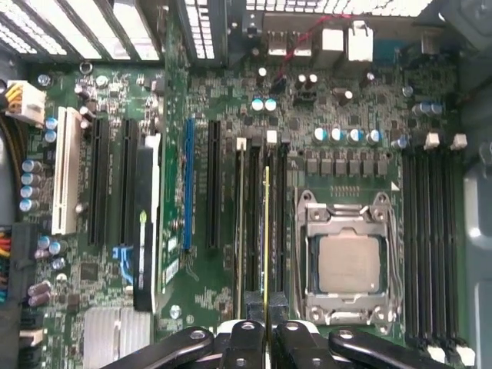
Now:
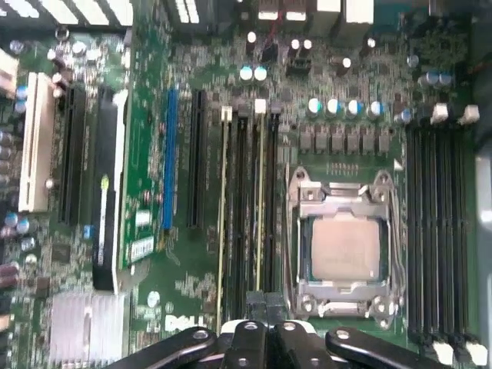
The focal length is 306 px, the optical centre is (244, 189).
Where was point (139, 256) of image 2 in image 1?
[170, 278]
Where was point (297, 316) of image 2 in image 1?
hidden
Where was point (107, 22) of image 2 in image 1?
[128, 57]
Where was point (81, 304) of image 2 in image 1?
[110, 318]
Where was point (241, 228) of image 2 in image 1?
[254, 246]
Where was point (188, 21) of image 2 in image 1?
[205, 57]
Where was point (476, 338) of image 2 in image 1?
[465, 342]
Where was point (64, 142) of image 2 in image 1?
[92, 169]
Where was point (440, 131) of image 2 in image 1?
[432, 155]
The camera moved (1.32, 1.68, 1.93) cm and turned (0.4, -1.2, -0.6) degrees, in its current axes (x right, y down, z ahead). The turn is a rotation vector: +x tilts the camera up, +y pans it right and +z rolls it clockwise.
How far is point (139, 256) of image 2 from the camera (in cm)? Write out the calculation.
Same point in image 1: (170, 278)
Lens distortion: small
With the camera's turn undone = (170, 278) rotated by (-0.4, 1.2, 0.6) degrees = (176, 279)
Disparity in x = 176 - 139 = 37 px
Pixels from centre = 176 - 244 = -68 px
Depth = (focal length * move right - pixels from centre * move ahead) / disparity = (306 * 1.32 - (-68) * 1.93) / 37 = (403.92 - (-131.24)) / 37 = 535.16 / 37 = 14.5 cm
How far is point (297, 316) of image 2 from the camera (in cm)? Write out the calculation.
Same point in image 1: hidden, so can't triangulate
Estimated depth ~ 19.2 cm
